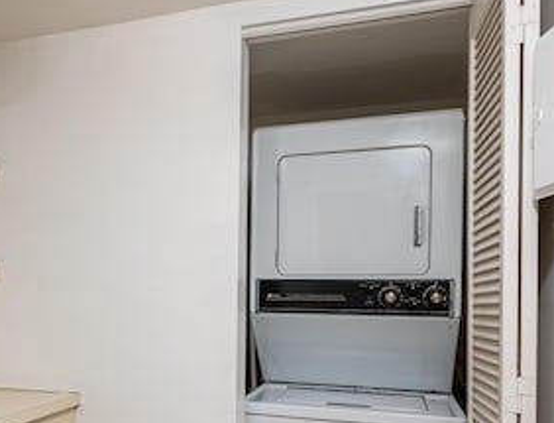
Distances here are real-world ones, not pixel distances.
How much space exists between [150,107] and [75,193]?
44 cm

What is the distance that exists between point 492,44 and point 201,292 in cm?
115

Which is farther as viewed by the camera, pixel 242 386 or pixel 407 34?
pixel 407 34

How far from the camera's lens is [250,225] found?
2.39m

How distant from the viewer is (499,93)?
1.56 meters

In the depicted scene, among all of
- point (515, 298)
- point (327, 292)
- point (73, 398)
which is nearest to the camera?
point (515, 298)

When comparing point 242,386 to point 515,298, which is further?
point 242,386

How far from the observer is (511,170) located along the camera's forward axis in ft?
4.69

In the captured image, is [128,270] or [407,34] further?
[407,34]

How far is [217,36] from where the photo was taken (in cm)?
210

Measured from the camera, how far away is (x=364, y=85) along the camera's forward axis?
2.96m

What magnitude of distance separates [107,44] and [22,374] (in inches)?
53.2

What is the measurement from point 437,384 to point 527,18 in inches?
59.0

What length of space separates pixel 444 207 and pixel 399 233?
19cm

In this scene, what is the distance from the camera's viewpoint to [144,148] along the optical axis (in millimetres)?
2069

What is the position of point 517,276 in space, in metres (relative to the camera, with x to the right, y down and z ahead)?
(0.57, 0.17, 1.37)

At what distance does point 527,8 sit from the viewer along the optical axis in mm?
1476

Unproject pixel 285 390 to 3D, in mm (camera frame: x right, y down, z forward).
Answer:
(36, 812, 2346)

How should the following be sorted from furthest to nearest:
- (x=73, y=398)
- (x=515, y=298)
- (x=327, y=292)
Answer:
(x=327, y=292) → (x=73, y=398) → (x=515, y=298)

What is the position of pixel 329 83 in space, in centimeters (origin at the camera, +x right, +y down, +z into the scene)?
(24, -61, 291)

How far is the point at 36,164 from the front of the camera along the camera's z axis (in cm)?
215

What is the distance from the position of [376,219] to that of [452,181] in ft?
1.03

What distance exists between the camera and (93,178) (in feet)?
6.87
